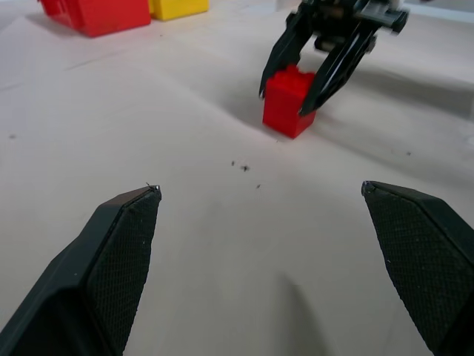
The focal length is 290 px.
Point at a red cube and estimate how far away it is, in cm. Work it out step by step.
Position in the image: (288, 110)
Edge pixels: (287, 136), (293, 65)
Size in pixels = √((293 − 287)² + (136 − 65)²) = 71 px
Actual size ≈ 5.1 cm
Distance from the camera = focal length × actual size ÷ size in pixels = 290 × 5.1 ÷ 71 = 20.8 cm
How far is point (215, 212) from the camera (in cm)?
16.4
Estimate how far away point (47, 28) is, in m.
0.387
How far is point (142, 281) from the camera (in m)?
0.080
